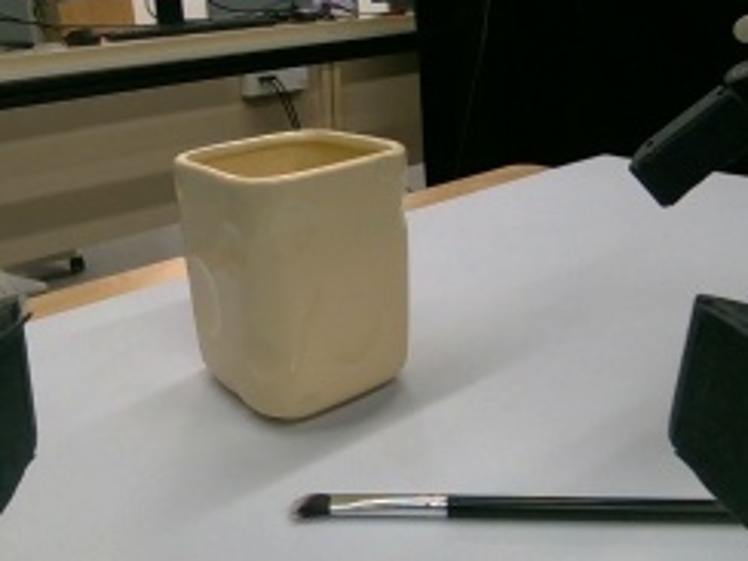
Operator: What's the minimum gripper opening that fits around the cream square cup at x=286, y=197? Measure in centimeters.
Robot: Approximately 9.7 cm
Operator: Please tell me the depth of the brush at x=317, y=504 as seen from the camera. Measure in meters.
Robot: Approximately 0.235 m
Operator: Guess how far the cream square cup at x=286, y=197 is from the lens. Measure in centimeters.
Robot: Approximately 24.4 cm
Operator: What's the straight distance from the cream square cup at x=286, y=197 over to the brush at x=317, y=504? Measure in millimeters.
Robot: Approximately 111 mm
